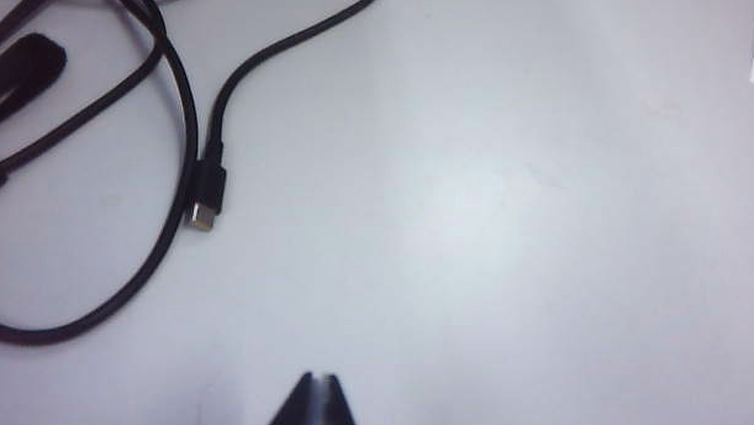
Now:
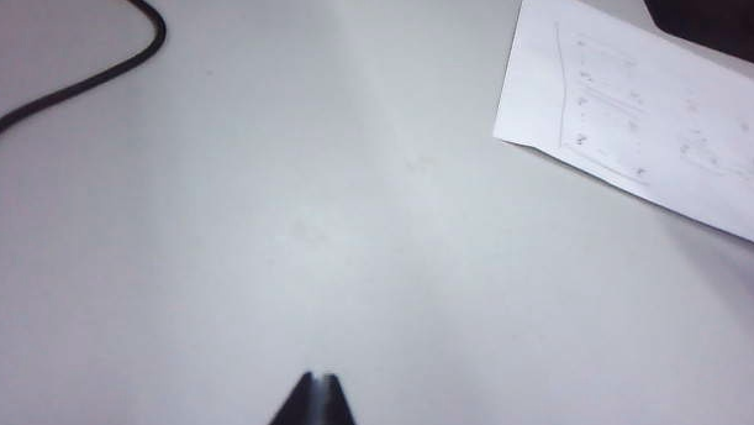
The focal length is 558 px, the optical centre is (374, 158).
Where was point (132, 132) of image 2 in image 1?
[361, 75]
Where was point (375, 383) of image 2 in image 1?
[629, 345]
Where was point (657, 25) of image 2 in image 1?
out of view
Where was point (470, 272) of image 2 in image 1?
[736, 235]
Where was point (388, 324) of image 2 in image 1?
[639, 283]
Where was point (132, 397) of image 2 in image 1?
[380, 325]
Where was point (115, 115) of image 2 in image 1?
[345, 58]
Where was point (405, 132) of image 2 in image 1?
[643, 77]
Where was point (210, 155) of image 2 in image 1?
[435, 97]
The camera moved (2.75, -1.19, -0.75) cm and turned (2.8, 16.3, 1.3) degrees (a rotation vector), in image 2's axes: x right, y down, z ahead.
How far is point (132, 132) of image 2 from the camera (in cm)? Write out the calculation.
Same point in image 1: (361, 75)
Lens distortion: small
Corrected for the turn = (361, 75) rotated by (-2.8, -16.3, -1.3) degrees = (196, 102)
Disparity in x = 196 - 132 = 64 px
Pixels from centre = 196 - 374 = -178 px
Depth = (focal length * move right - pixels from centre * move ahead) / disparity = (558 * 2.75 - (-178) * (-0.75)) / 64 = (1534.5 - 133.5) / 64 = 1401 / 64 = 21.9 cm
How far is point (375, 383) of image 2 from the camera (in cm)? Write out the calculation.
Same point in image 1: (629, 345)
Lens distortion: small
Corrected for the turn = (629, 345) rotated by (-2.8, -16.3, -1.3) degrees = (462, 355)
Disparity in x = 462 - 375 = 87 px
Pixels from centre = 462 - 374 = 88 px
Depth = (focal length * move right - pixels from centre * move ahead) / disparity = (558 * 2.75 - 88 * (-0.75)) / 87 = (1534.5 - (-66)) / 87 = 1600.5 / 87 = 18.4 cm
